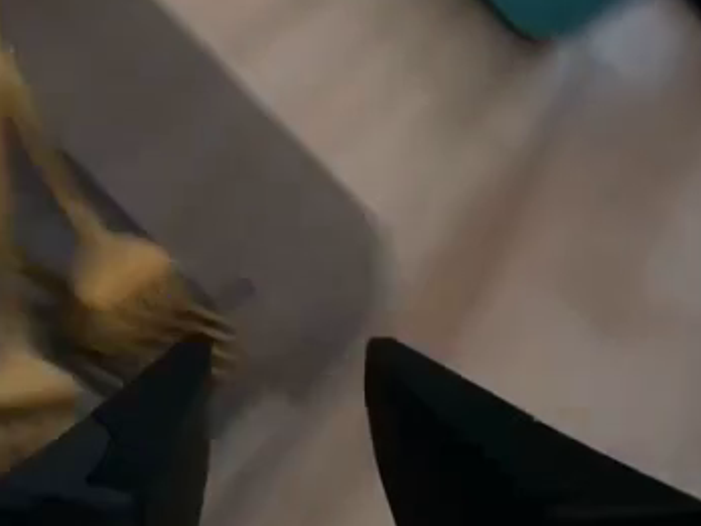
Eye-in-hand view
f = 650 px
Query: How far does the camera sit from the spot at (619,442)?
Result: 29 centimetres
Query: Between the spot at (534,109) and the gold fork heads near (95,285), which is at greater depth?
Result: The spot at (534,109)
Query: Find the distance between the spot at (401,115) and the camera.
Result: 29 centimetres
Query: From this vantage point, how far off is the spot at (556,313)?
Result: 30 centimetres
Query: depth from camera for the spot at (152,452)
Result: 6 centimetres
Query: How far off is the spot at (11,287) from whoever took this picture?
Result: 15 centimetres
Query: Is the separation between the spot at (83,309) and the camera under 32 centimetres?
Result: Yes
